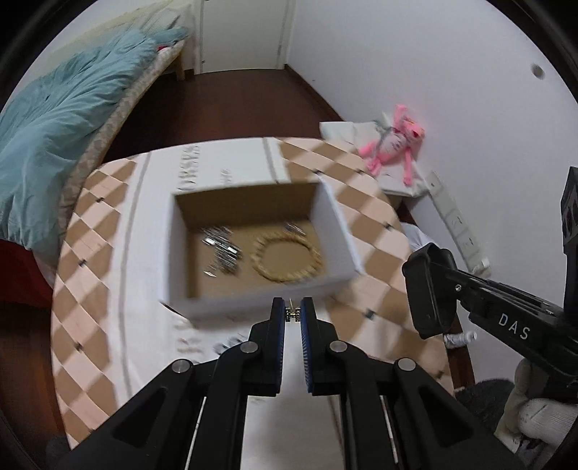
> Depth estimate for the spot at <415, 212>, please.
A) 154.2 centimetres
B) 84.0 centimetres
B
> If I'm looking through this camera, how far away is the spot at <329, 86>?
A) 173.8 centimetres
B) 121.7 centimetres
B
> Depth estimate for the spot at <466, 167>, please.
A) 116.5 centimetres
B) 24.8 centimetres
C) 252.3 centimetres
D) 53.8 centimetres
D
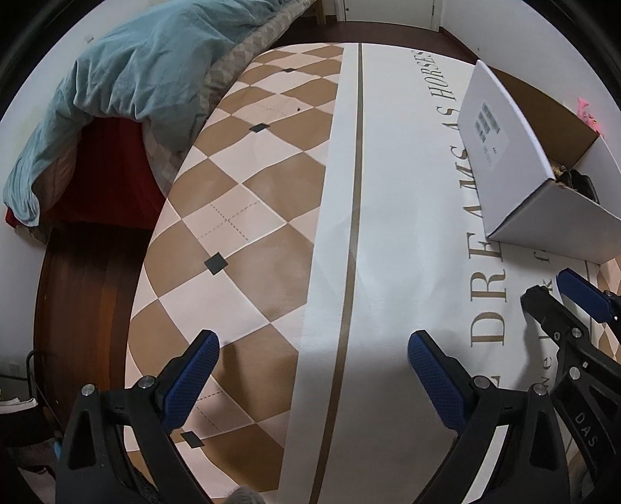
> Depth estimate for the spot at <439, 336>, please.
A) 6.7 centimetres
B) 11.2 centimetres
B
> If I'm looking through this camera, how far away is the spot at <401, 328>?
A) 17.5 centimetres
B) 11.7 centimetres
B
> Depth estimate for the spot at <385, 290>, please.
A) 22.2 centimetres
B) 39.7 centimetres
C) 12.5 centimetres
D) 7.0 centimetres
C
